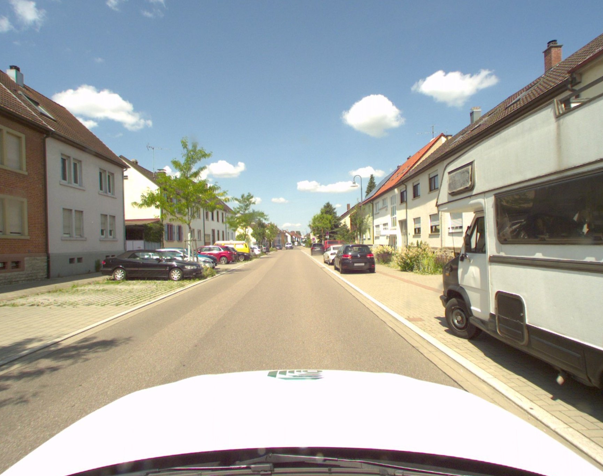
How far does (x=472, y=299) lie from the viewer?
488 cm

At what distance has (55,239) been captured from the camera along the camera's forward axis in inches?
657

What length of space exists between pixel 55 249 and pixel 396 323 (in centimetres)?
1765

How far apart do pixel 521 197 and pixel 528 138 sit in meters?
0.88

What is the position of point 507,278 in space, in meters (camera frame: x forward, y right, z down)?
(3.82, 2.28, 0.45)

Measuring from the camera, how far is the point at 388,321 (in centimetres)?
662

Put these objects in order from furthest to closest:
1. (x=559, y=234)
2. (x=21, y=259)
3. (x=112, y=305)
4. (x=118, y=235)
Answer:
(x=118, y=235)
(x=21, y=259)
(x=112, y=305)
(x=559, y=234)

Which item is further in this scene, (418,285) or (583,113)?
(418,285)

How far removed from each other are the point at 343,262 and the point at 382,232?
17.1 metres

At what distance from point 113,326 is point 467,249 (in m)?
6.59

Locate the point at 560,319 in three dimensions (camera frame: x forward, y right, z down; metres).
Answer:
(3.08, 2.30, 0.72)

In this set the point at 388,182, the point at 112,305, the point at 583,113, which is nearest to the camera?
the point at 583,113

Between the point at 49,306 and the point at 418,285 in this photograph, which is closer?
the point at 49,306

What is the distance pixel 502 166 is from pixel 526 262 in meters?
1.10

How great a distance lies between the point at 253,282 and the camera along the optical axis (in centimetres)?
1363

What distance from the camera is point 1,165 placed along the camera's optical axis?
13738 millimetres

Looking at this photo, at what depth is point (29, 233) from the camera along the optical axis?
15044 mm

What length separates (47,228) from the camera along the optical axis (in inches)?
639

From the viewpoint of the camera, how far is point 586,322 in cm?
280

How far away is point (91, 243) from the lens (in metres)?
19.8

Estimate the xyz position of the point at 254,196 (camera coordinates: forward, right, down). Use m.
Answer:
(37.72, -5.44, -4.61)

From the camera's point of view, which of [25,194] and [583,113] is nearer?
[583,113]

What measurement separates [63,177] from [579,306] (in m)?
22.0
